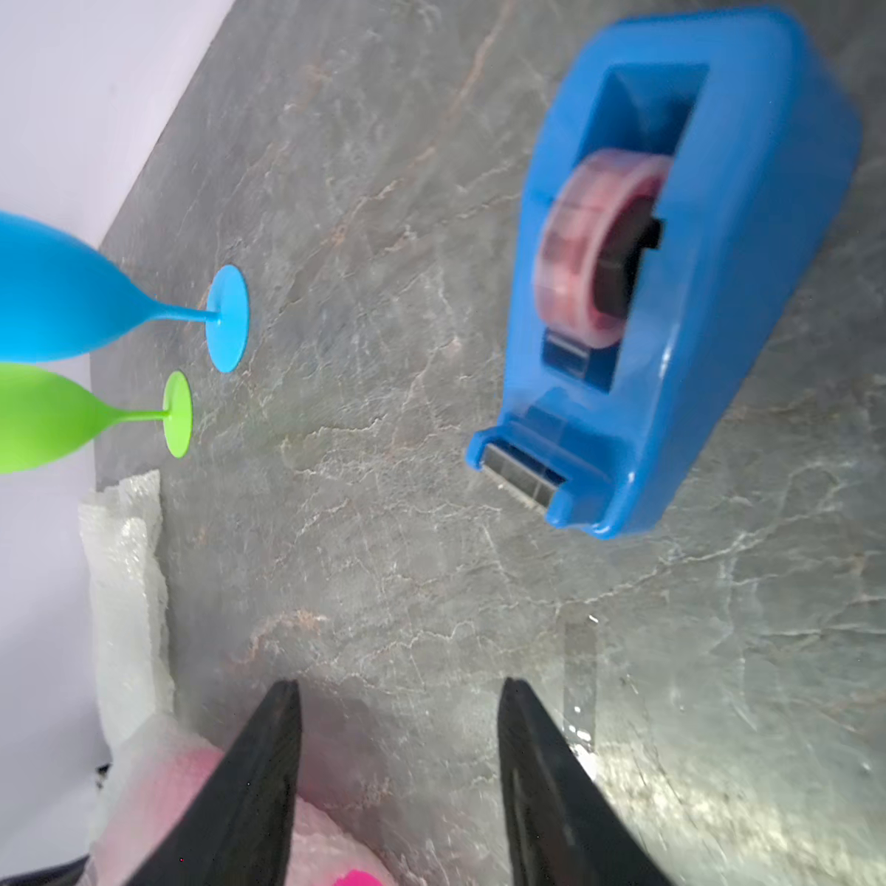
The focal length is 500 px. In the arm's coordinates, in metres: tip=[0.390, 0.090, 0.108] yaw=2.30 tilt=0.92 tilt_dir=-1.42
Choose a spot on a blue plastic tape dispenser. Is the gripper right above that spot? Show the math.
Blue plastic tape dispenser: pixel (712, 90)
Spot straight below the gripper: (620, 599)
Offset right in the image: about 0.039 m
Offset up in the image: about 0.111 m
Image right, in the arm's axes = (cos(yaw), sin(yaw)) = (cos(2.30), sin(2.30)) = (-0.666, 0.746)
Image up, in the arm's axes = (-sin(yaw), cos(yaw)) = (-0.746, -0.666)
Move = offset right * image right + offset up * image up = 0.039 * (-0.666, 0.746) + 0.111 * (-0.746, -0.666) = (-0.109, -0.045) m
New position = tip + move = (0.390, 0.090) + (-0.109, -0.045) = (0.281, 0.045) m
Distance to move = sqrt((-0.109)^2 + (-0.045)^2) = 0.118 m
Lined up (within 0.02 m)? 0.118 >= 0.02, so no
